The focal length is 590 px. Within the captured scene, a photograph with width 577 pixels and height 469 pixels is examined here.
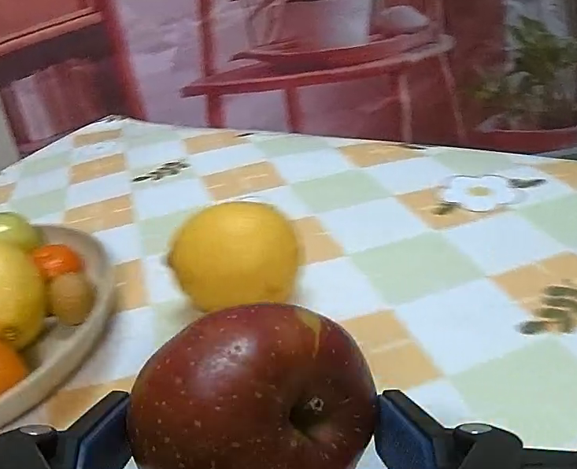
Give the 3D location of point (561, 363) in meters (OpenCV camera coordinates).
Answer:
(0.113, 0.052, 0.219)

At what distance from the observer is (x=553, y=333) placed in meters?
0.24

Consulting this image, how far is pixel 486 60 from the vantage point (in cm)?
95.7

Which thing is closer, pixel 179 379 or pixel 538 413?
pixel 179 379

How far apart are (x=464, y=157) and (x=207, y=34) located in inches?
21.24

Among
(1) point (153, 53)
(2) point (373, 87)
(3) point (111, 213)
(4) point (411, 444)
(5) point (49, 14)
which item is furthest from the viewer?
(2) point (373, 87)

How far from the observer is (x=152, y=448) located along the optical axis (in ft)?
0.37

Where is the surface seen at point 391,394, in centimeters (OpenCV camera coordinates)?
(2.4, 3.6, 12.8)

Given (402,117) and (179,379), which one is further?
(402,117)

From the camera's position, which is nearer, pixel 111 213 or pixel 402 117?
pixel 111 213

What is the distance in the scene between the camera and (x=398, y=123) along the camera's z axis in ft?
3.17

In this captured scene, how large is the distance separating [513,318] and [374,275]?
7.7 cm

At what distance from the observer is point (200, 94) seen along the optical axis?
87.0cm

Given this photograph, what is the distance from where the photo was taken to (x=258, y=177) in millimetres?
430

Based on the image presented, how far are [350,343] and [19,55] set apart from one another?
2.620 feet

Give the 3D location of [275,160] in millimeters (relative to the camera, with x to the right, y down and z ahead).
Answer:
(-10, -57, 456)

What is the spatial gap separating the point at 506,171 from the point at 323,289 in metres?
0.18

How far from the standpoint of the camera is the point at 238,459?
0.11 m

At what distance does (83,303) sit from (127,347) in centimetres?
3.1

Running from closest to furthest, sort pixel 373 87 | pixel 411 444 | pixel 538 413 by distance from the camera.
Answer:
pixel 411 444
pixel 538 413
pixel 373 87

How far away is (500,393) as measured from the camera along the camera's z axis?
0.21 m

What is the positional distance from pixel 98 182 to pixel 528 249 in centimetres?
34.3

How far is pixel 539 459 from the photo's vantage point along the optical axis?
87mm
